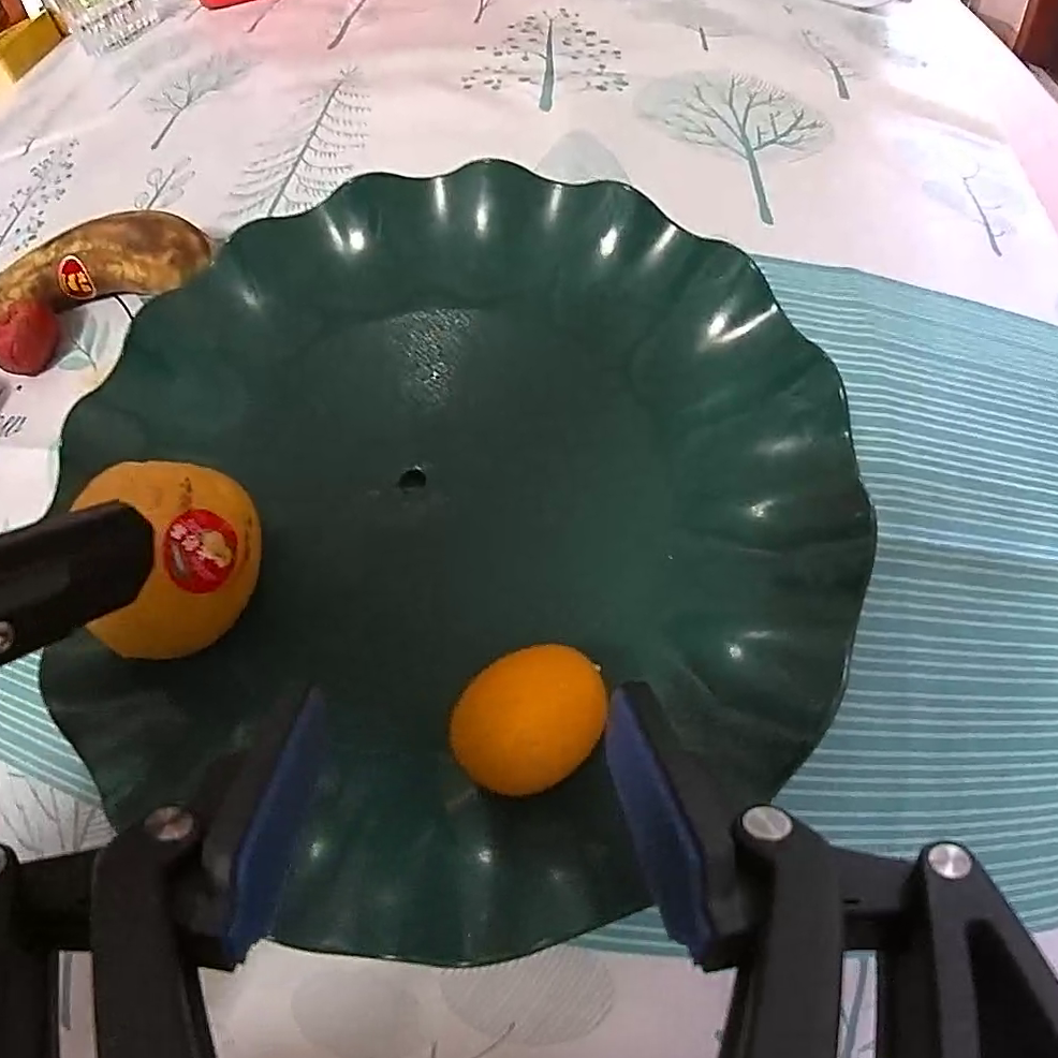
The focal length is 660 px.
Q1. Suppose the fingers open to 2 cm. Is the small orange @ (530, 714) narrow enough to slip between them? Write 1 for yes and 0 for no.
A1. 0

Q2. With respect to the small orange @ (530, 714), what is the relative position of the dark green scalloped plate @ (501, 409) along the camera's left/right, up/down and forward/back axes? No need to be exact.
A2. 0 cm left, 7 cm up and 6 cm forward

